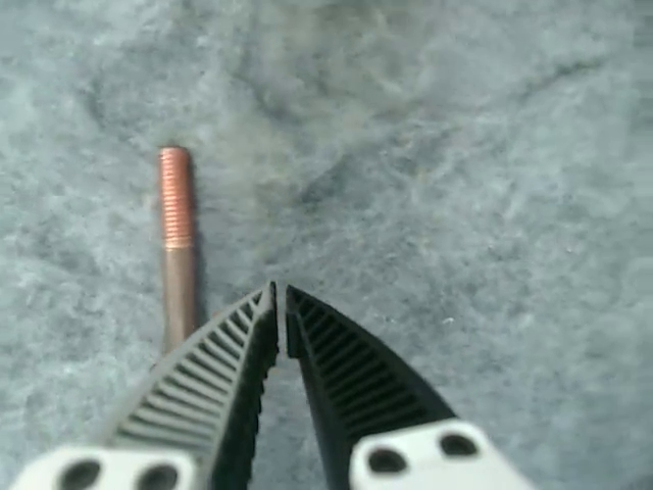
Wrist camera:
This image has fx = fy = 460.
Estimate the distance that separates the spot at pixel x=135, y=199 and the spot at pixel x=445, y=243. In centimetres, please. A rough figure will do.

9 cm

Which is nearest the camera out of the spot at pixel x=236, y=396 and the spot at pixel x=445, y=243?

the spot at pixel x=236, y=396

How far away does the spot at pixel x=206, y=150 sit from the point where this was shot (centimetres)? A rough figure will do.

13 cm

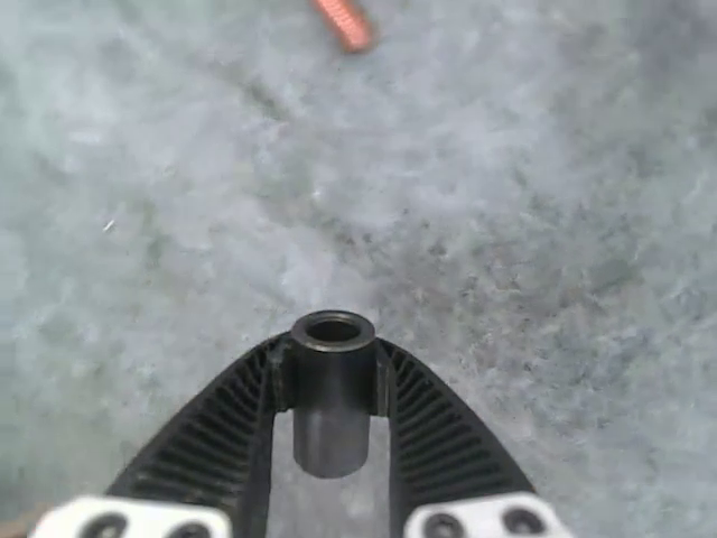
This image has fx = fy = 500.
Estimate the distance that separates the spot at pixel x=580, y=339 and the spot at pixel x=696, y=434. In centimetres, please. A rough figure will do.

6 cm

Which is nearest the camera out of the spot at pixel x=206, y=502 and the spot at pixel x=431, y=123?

the spot at pixel x=206, y=502

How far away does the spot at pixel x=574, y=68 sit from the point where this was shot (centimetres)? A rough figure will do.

16 cm

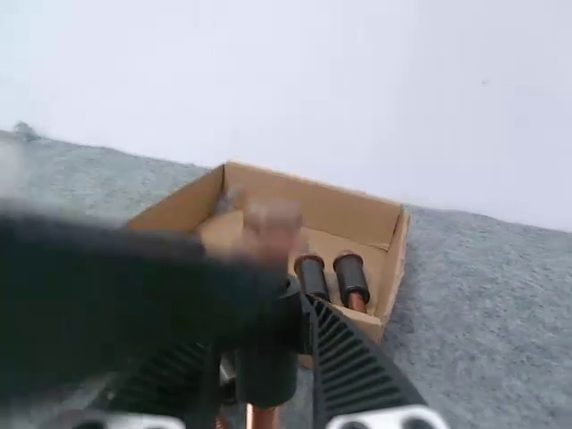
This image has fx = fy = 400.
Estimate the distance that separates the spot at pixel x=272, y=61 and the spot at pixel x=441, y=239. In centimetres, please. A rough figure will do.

23 cm

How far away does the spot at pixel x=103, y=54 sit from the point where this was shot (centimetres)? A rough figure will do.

42 cm

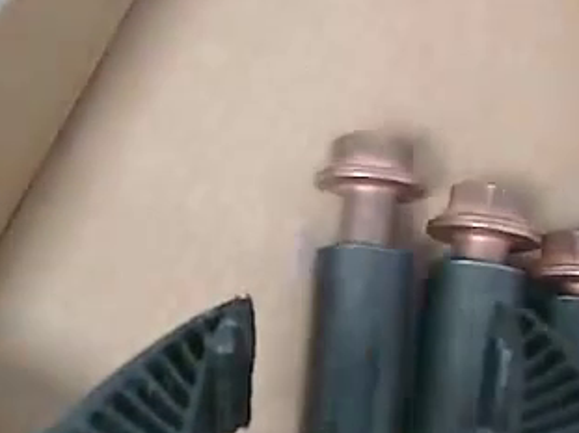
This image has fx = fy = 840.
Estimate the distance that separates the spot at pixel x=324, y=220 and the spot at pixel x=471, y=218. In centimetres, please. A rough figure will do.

3 cm

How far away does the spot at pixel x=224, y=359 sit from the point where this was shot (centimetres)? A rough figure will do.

11 cm

